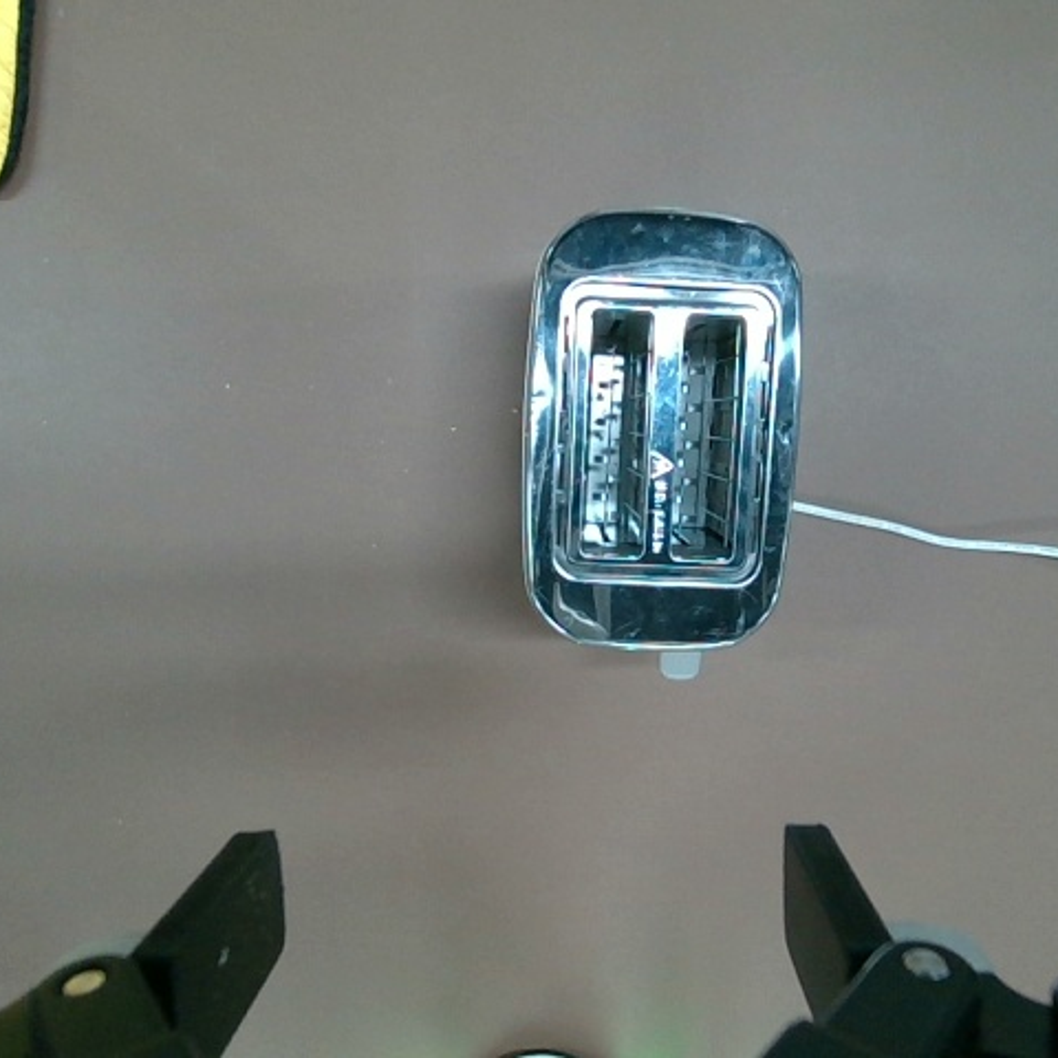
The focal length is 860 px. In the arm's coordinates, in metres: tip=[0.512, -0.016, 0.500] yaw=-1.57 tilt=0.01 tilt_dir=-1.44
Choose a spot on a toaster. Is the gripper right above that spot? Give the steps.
Toaster: at (662, 452)
Going straight down, the gripper lands at: (558, 572)
Gap right in the picture: about 0.059 m
Gap up in the picture: about 0.067 m
Picture right, in the arm's axes = (cos(yaw), sin(yaw)) = (cos(-1.57), sin(-1.57)) = (0.001, -1.000)
Picture up, in the arm's axes = (-sin(yaw), cos(yaw)) = (1.000, 0.001)
Move = gap right * picture right + gap up * picture up = 0.059 * (0.001, -1.000) + 0.067 * (1.000, 0.001) = (0.067, -0.059) m
Goal = tip + move = (0.512, -0.016) + (0.067, -0.059) = (0.579, -0.075) m
Length of the move = sqrt(0.067^2 + (-0.059)^2) = 0.089 m
Lined up (within 0.02 m)? 0.089 >= 0.02, so no
